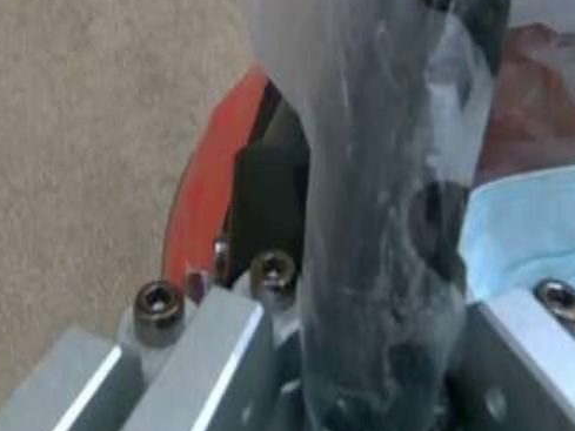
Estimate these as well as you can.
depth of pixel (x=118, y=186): 17 inches.
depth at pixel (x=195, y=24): 19 inches.
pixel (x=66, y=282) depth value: 17 inches.
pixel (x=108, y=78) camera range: 18 inches.
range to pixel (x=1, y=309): 16 inches.
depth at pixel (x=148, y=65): 18 inches.
